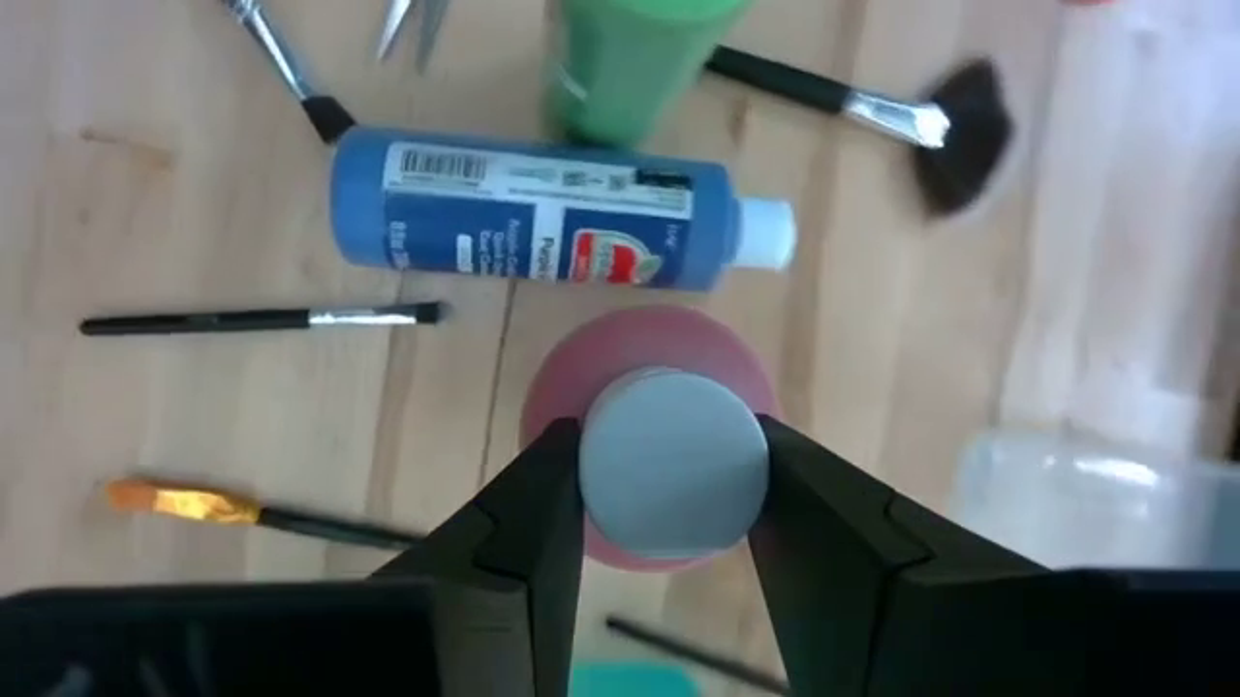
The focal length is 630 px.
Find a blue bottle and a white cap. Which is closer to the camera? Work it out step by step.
Blue bottle: at (458, 204), depth ≈ 20.6 cm
White cap: at (768, 219), depth ≈ 23.6 cm
Depths: 20.6 < 23.6
Closer: blue bottle
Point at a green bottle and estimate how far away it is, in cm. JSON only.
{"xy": [634, 45], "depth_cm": 14.2}
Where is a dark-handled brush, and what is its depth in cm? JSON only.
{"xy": [954, 124], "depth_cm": 27.4}
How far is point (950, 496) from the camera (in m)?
0.292
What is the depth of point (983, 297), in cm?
28.8
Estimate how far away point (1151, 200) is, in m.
0.297
